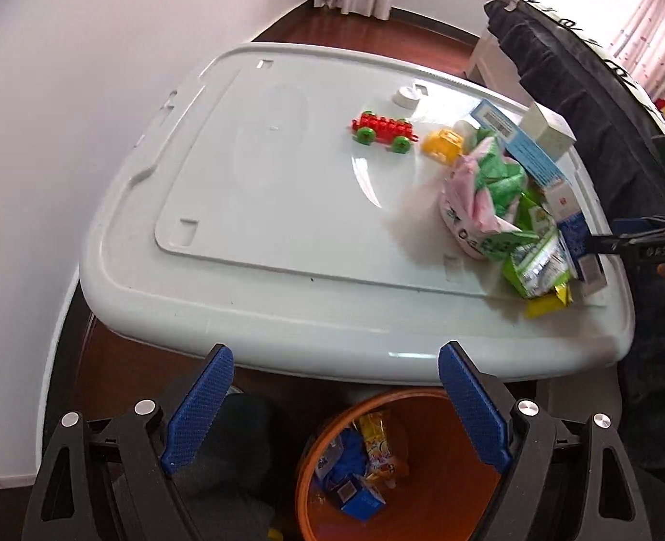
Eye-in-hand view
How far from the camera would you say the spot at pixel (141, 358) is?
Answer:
49.6 centimeters
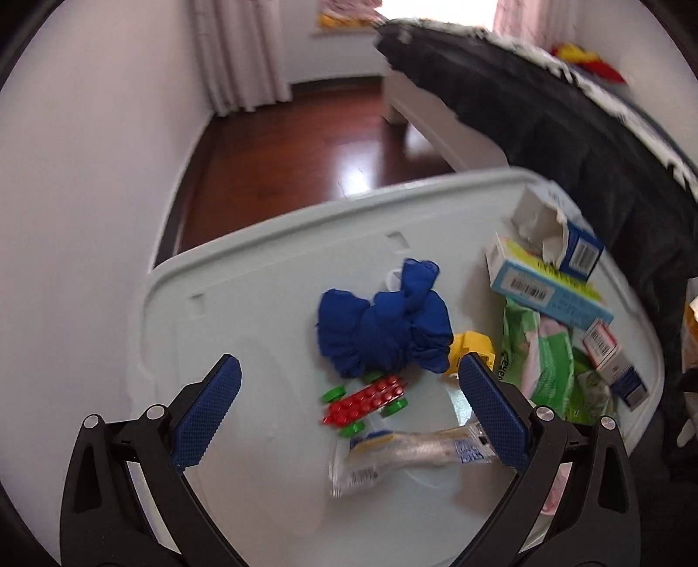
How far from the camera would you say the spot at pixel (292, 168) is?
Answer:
97.1 centimeters
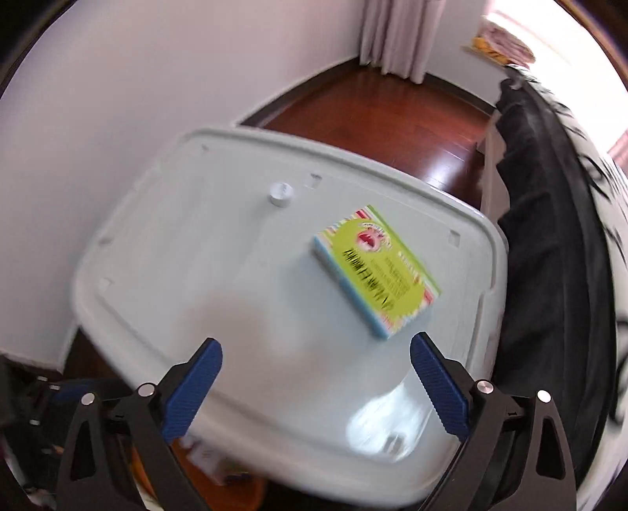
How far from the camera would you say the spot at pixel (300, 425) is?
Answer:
22.5 centimeters
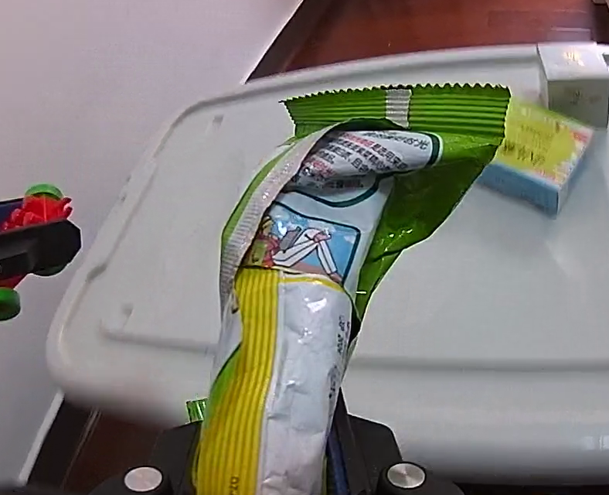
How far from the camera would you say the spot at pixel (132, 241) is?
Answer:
50.9 centimeters
